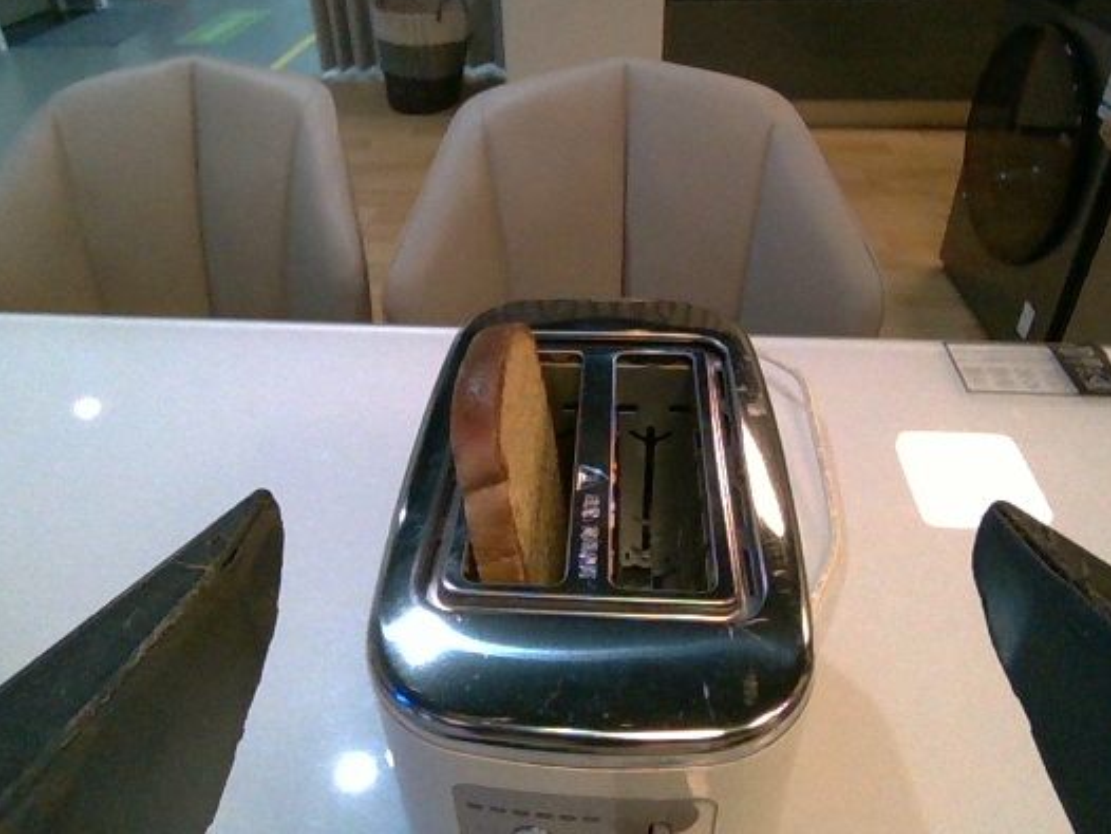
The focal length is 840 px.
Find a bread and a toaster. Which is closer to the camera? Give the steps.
Bread: pixel (503, 444), depth ≈ 30.7 cm
Toaster: pixel (626, 697), depth ≈ 26.3 cm
Comparison: 26.3 < 30.7
Closer to the camera: toaster
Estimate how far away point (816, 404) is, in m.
0.687
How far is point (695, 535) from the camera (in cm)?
33.7
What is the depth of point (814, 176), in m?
0.857
